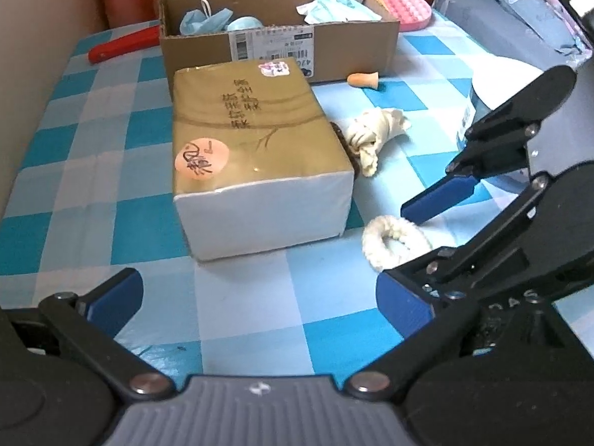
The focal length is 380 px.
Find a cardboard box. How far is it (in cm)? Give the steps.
Position in the image: (262, 165)
Edges: (173, 167), (340, 144)
Apparent span = √((340 - 173)² + (167 - 144)²) = 169 px
Real span ≈ 9.1 cm
Depth = focal length · real span / apparent span = 380 · 9.1 / 169 = 20.5 cm
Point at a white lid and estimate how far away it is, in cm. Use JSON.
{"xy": [500, 78], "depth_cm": 23.7}
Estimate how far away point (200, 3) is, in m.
0.39
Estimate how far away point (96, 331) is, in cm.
8.0
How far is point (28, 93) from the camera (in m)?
0.33
